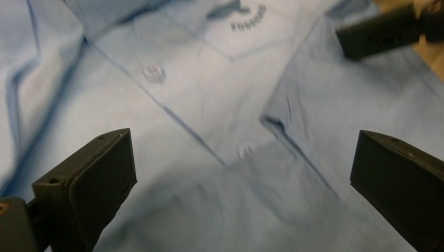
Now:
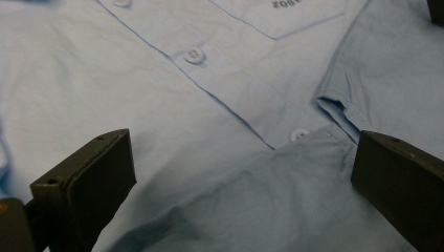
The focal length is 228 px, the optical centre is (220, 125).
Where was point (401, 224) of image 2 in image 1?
on the gripper
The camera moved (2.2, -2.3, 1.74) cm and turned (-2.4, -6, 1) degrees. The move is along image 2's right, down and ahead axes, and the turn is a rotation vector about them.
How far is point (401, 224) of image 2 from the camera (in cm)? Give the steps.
In image 1: it moves with the camera, so can't triangulate
Depth by eye ~ 6.8 cm
